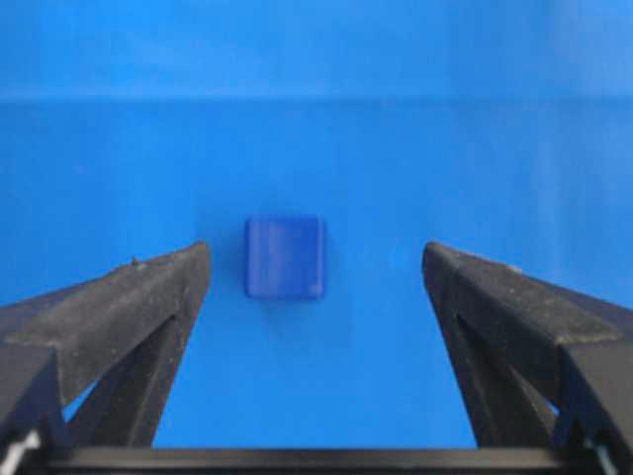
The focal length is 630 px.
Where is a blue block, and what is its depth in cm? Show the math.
Pixel: (285, 255)
Endpoints: (284, 217), (284, 300)
Size in pixels = 300 − 217 = 83 px
Real size ≈ 3.9 cm
Depth = focal length × real size / size in pixels = 630 × 3.9 / 83 = 29.6 cm
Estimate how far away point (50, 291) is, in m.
0.338
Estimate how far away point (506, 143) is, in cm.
34.2
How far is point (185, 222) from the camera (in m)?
0.340
